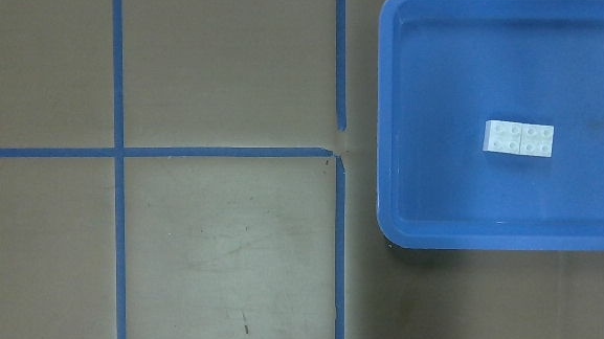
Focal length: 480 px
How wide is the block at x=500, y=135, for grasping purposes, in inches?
The physical width of the block at x=500, y=135 comes out to 1.4 in.
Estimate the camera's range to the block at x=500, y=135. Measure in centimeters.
From the lens, the block at x=500, y=135 is about 50.3 cm away.
